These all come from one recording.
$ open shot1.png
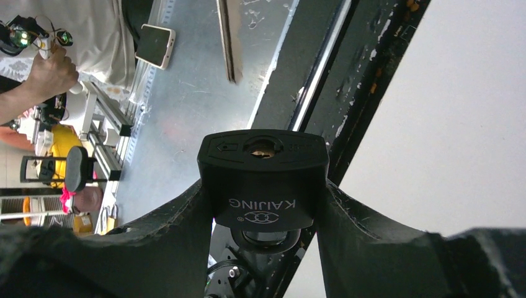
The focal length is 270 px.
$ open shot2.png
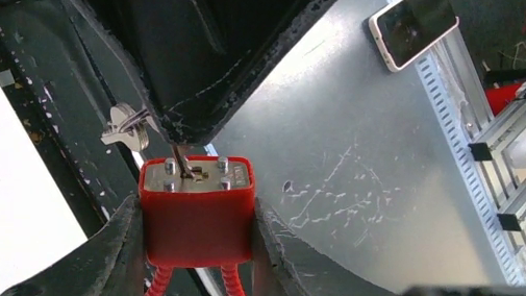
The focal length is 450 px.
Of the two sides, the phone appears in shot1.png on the left.
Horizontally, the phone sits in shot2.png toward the right.
